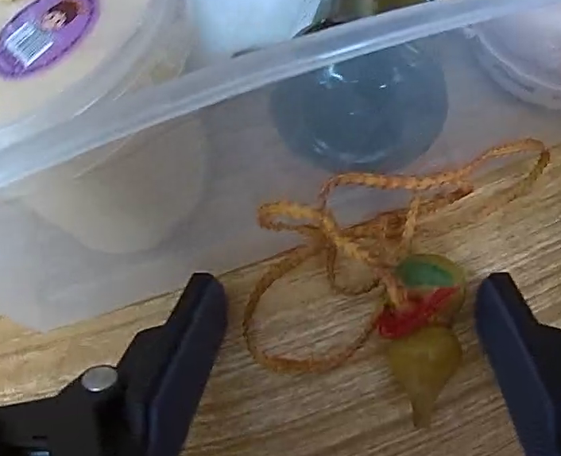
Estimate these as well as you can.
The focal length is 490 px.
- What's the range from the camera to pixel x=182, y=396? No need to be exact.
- Estimated at 9 cm.
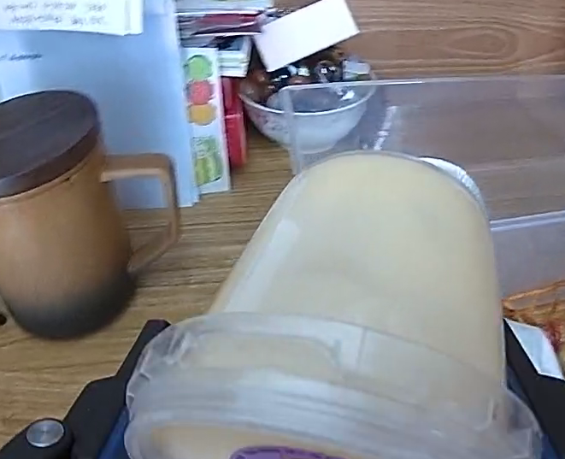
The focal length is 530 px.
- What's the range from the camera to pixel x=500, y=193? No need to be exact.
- Estimated at 36 cm.
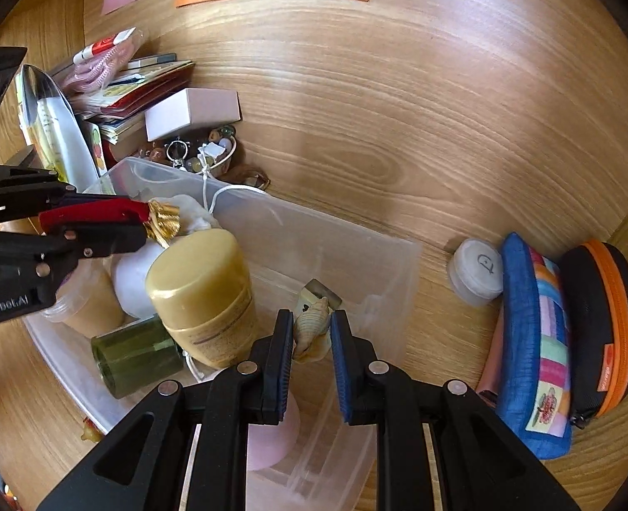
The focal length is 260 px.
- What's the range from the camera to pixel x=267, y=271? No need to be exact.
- Estimated at 21 cm.
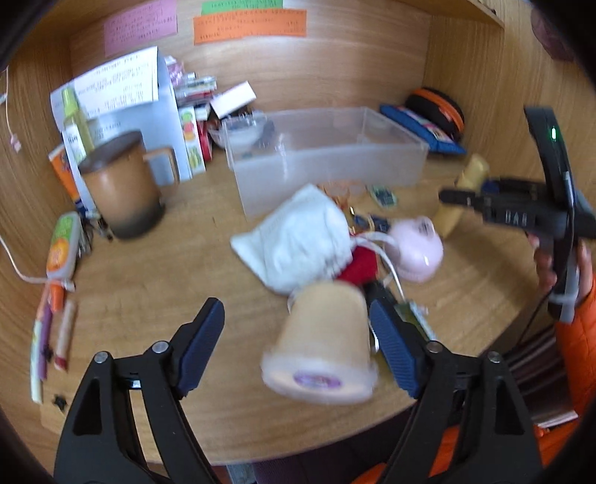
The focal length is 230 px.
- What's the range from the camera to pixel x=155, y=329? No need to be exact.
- Estimated at 16 cm.
